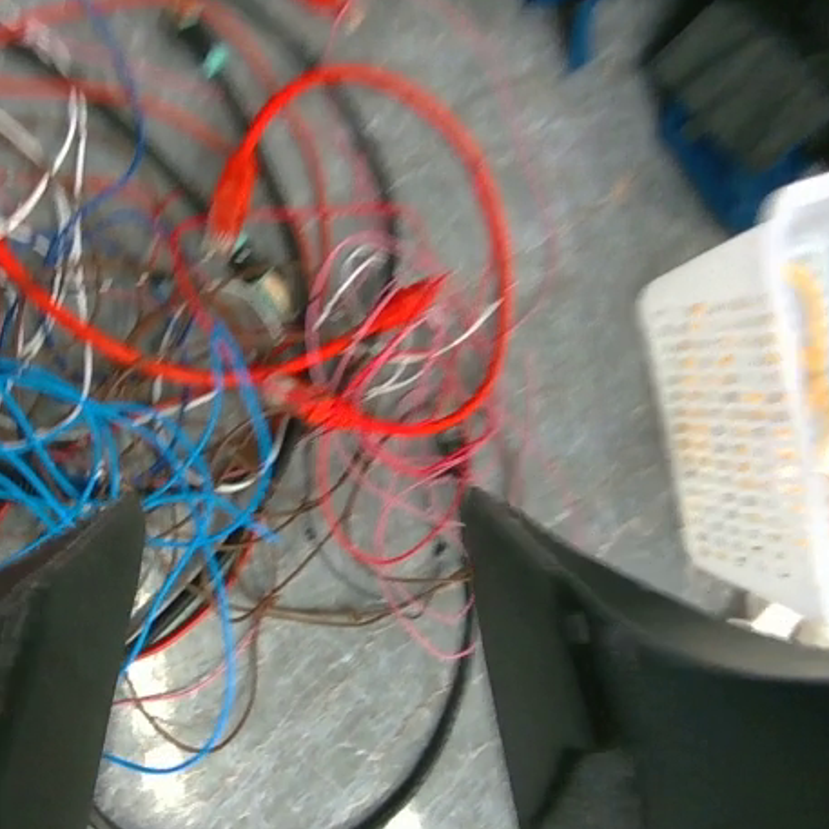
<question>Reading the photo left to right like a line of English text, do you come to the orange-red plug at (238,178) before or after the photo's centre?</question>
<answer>before</answer>
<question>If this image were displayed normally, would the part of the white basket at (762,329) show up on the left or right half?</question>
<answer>right</answer>
